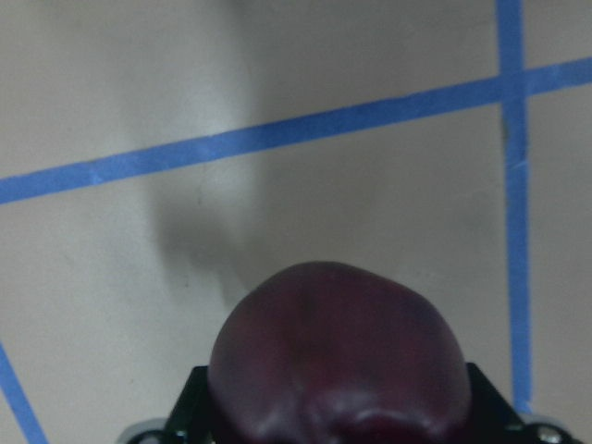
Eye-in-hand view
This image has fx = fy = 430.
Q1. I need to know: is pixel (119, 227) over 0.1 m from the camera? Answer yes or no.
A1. yes

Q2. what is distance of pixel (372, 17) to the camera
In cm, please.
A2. about 16.0 cm

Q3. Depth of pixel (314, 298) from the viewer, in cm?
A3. about 15.1 cm

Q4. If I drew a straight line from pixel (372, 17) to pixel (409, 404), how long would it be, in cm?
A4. about 13.6 cm

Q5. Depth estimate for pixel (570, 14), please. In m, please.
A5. about 0.163 m

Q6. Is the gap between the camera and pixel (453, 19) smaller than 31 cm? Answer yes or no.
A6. yes

